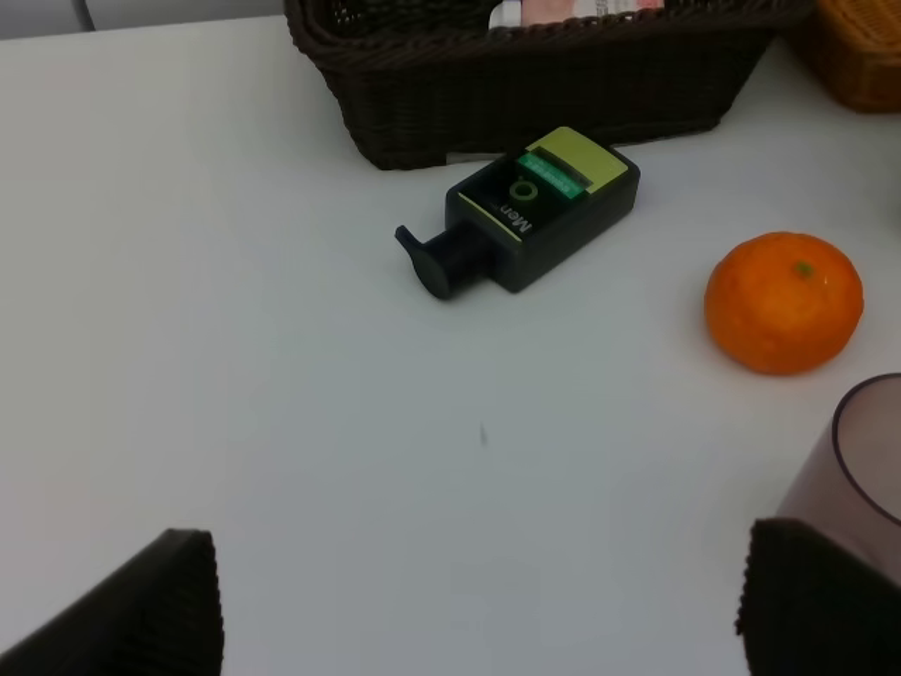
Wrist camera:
What movement along the gripper's own three axes takes its tips to the dark basket at [430, 88]? (Unit: inches)

1 in left, 1 in up and 15 in forward

